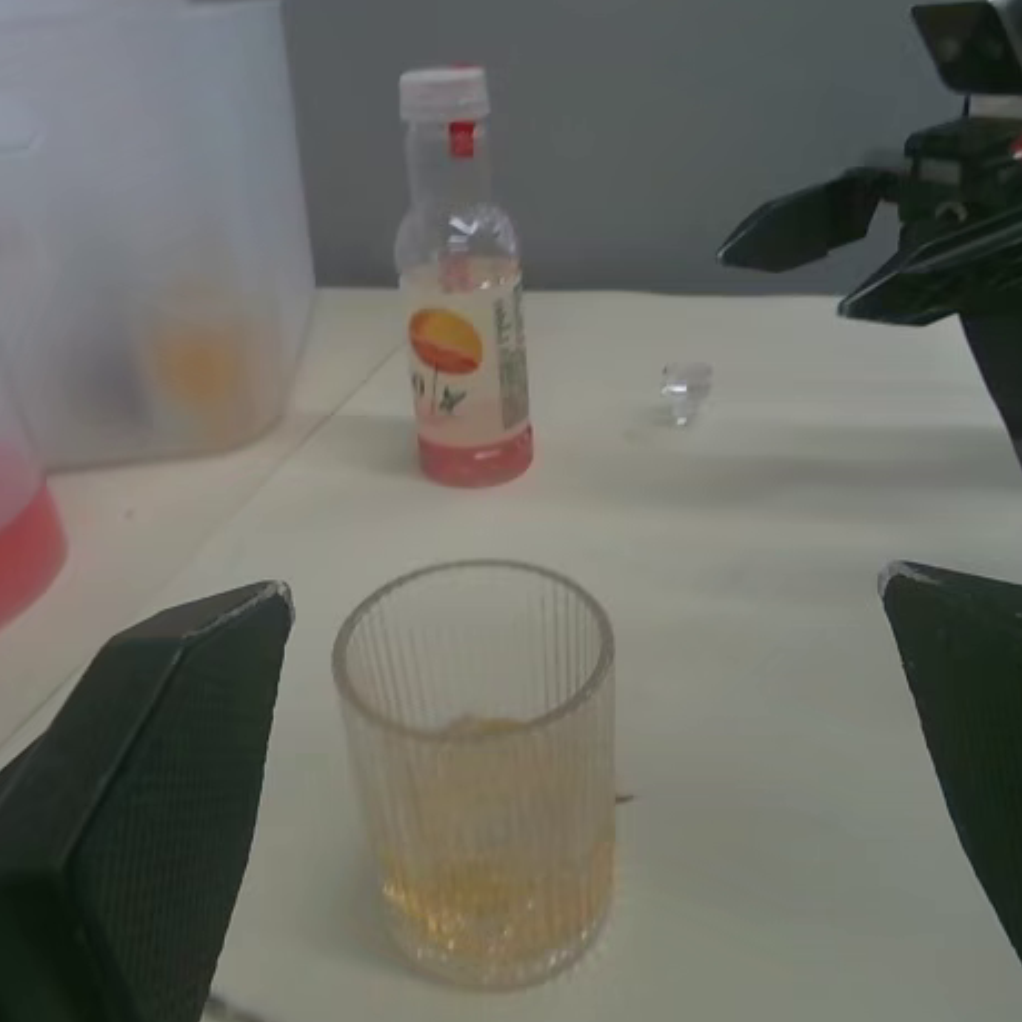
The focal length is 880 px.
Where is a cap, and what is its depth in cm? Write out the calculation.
Pixel: (447, 94)
Edge pixels: (401, 95), (487, 95)
Size in the image = 487 - 401 = 86 px
Actual size ~ 4.0 cm
Distance from the camera = focal length * actual size / size in the image = 880 * 4.0 / 86 = 40.9 cm
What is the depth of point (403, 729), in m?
0.19
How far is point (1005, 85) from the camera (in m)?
0.32
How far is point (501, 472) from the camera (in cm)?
46.2
